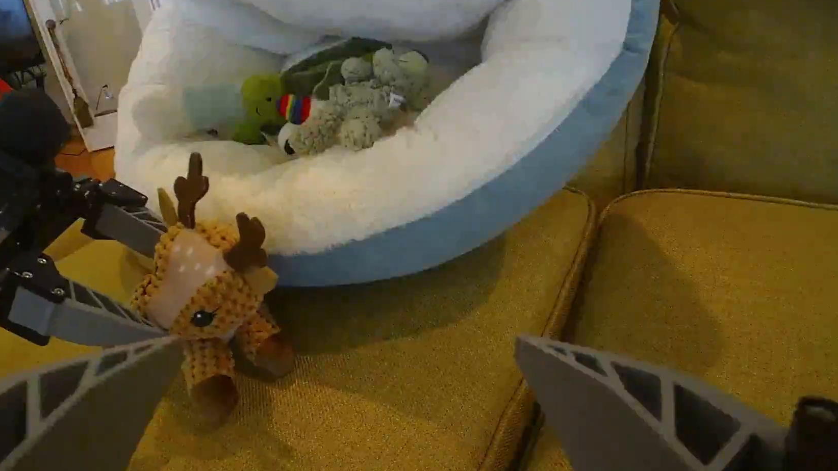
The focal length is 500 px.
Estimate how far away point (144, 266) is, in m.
0.511
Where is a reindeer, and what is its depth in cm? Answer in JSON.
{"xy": [210, 279], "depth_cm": 27.9}
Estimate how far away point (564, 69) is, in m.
0.286
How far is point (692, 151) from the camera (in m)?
0.492
